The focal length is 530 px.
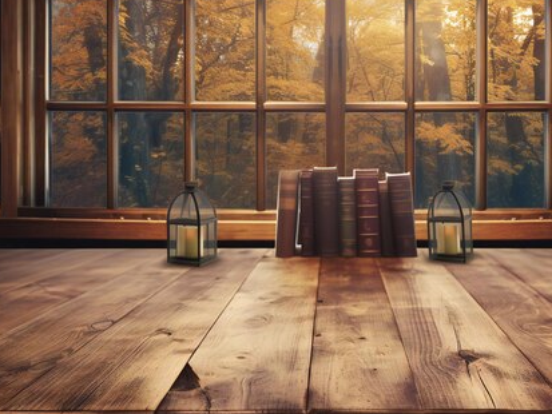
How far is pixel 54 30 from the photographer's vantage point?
94.2 inches

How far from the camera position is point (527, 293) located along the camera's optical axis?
1207 mm

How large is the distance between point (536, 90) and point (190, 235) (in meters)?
1.58

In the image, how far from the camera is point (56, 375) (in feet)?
2.56

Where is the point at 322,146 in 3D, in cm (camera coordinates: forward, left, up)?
(226, -20, 26)

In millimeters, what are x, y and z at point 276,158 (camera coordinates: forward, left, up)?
(2303, -3, 210)

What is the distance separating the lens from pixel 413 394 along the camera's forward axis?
0.67m

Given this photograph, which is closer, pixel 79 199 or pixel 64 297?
pixel 64 297

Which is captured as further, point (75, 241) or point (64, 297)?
point (75, 241)

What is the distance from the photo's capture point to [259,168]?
7.39 feet

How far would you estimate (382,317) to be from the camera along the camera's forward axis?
3.40 feet

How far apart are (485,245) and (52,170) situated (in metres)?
1.86

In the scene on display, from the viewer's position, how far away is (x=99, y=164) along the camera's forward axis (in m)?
2.42

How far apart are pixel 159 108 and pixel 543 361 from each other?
1.90 metres

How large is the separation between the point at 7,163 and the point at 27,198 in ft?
0.53

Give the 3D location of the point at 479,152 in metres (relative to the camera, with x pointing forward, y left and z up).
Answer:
(2.20, -0.87, 0.23)

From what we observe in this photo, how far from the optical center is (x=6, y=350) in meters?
0.90

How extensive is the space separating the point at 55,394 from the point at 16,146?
1.80m

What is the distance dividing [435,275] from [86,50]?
1.80 meters

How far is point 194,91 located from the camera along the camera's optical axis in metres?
2.33
